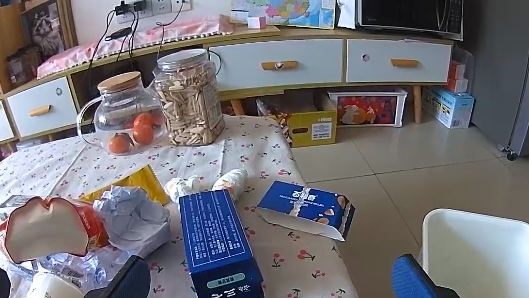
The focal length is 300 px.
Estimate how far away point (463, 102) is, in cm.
111.2
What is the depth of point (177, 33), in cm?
92.2
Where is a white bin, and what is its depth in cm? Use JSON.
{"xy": [494, 261], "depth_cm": 39.2}
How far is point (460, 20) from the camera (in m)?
0.877
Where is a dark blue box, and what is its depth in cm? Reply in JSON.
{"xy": [223, 267], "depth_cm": 23.6}
